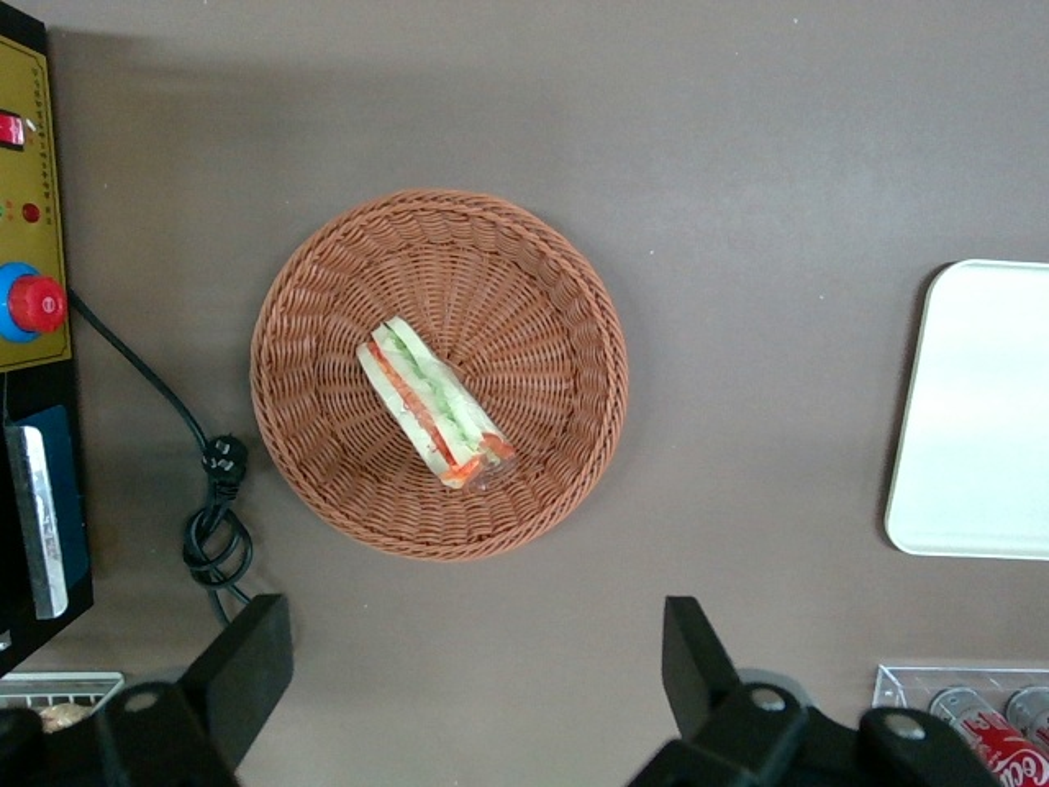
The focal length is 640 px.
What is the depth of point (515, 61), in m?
0.493
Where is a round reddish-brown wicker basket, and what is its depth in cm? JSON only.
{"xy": [540, 312], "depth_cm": 52.6}
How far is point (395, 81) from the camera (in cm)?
49.5
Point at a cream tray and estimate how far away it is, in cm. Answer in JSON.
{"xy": [984, 410], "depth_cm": 55.5}
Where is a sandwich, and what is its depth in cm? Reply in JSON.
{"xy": [431, 404], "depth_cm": 45.9}
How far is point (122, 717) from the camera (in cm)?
10.0
